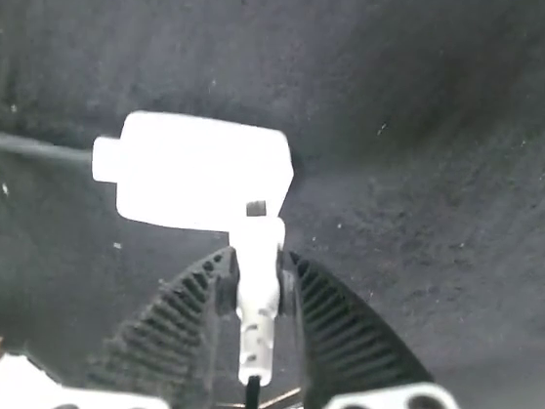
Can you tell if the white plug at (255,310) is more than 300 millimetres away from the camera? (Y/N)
N.
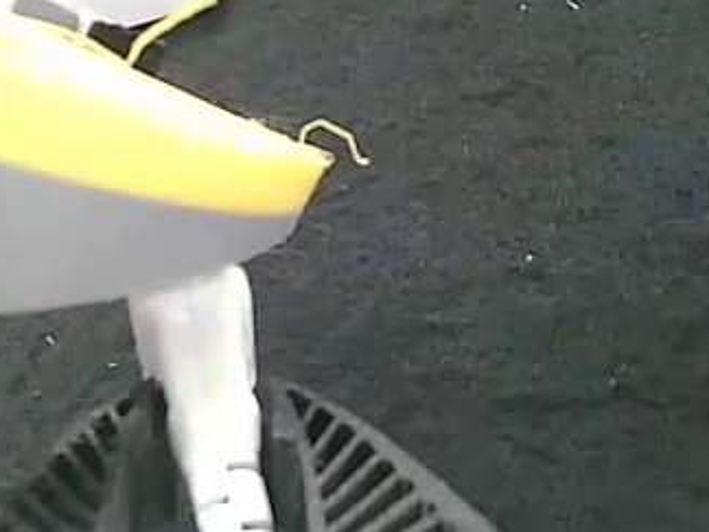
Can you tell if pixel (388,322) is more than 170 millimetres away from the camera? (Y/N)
Y.
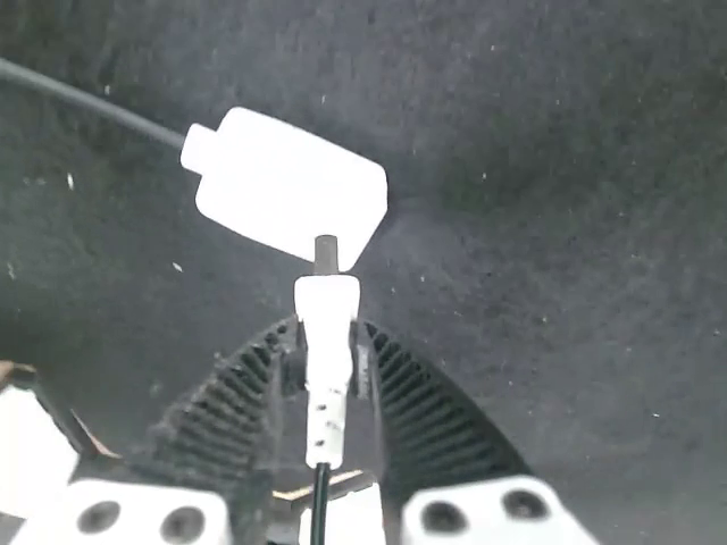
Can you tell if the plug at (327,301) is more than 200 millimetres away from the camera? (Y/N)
N.
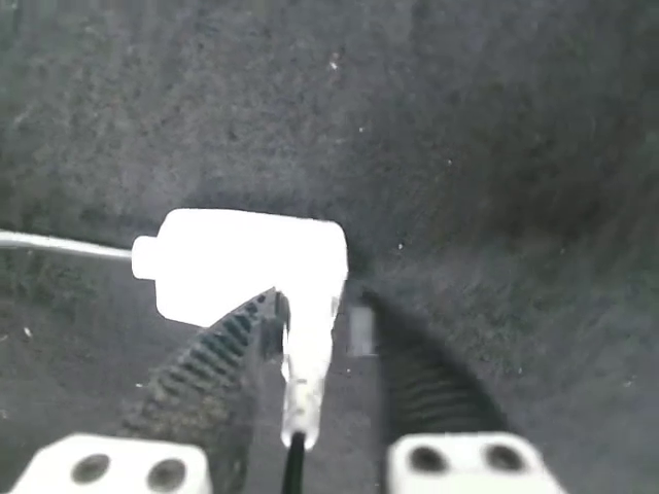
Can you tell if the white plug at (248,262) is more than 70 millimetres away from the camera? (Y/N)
Y.
